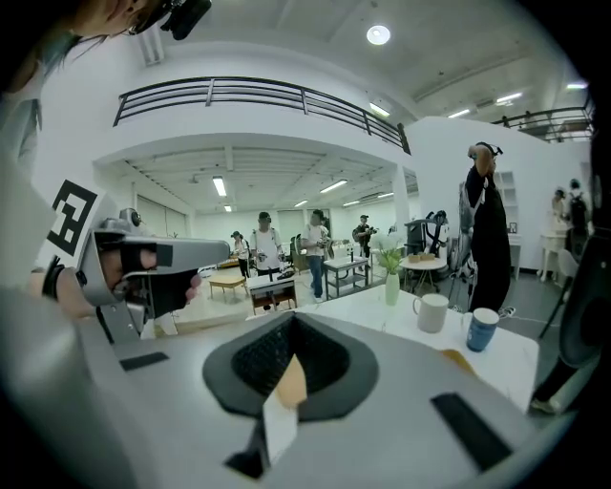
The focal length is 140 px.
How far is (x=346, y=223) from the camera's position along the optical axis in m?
5.52

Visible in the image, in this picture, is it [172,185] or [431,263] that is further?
[172,185]

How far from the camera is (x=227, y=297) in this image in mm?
2982

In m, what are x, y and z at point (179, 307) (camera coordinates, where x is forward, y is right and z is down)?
(0.134, -0.140, 0.076)

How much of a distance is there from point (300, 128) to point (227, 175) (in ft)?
6.59

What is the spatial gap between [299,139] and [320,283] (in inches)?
91.43

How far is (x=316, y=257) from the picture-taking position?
2423 millimetres

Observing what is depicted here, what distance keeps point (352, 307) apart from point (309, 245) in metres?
1.90

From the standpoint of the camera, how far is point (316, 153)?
2596mm

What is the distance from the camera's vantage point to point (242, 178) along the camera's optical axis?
3.16 metres

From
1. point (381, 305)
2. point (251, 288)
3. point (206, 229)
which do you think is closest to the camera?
point (381, 305)

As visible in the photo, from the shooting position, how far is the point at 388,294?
485 mm

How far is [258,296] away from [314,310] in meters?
1.61

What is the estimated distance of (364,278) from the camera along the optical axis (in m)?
2.41

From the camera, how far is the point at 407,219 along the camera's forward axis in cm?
270.4

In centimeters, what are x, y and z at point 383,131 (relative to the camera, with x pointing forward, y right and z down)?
(271.1, 211.4, -278.5)

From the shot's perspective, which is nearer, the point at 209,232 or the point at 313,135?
the point at 313,135

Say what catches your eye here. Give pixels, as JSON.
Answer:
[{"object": "tan container", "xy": [456, 360]}]
